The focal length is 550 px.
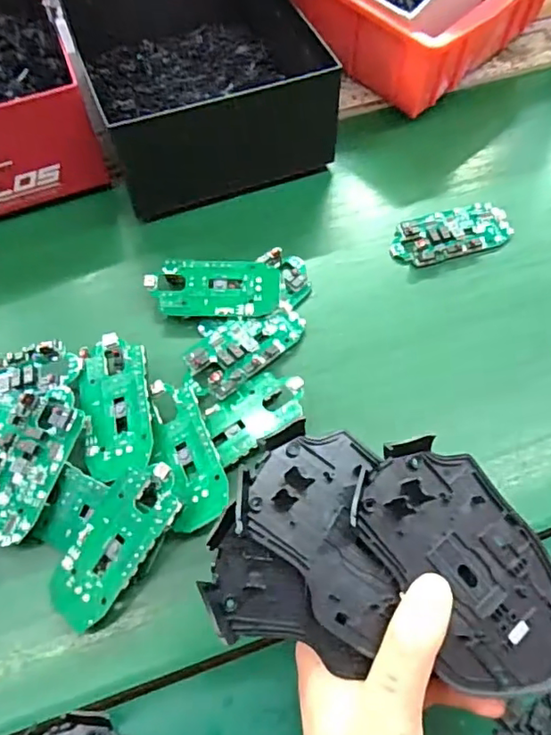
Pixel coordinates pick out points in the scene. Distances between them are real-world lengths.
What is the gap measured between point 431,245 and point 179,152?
0.742ft

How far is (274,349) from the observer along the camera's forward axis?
15.48 inches

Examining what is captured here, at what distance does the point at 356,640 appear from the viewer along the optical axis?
0.234 m

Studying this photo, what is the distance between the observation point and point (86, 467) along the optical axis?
1.141 feet

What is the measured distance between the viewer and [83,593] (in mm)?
316

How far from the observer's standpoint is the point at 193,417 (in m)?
0.358

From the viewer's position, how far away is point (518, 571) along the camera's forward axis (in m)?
0.249

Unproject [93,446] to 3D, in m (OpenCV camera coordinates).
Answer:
(-0.116, 0.050, 0.353)

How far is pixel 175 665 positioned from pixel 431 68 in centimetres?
48.8

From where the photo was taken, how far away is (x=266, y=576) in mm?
251

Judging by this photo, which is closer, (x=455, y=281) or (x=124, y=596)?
(x=124, y=596)

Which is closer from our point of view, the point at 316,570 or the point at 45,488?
the point at 316,570

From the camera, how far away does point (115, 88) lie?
538 mm

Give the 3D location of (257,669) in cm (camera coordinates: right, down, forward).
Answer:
(-1.0, 16.2, 29.9)

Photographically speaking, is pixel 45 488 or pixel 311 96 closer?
pixel 45 488

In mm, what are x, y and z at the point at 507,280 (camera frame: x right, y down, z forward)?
(178, -67, 426)

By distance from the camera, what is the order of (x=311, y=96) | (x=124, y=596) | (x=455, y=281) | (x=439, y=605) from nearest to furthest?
(x=439, y=605) < (x=124, y=596) < (x=455, y=281) < (x=311, y=96)

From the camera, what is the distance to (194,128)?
480 millimetres

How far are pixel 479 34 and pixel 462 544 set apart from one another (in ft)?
1.532

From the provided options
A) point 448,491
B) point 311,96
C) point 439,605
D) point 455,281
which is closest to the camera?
point 439,605

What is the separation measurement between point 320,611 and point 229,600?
0.040 meters

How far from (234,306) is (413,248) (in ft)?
0.489

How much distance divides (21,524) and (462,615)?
0.807ft
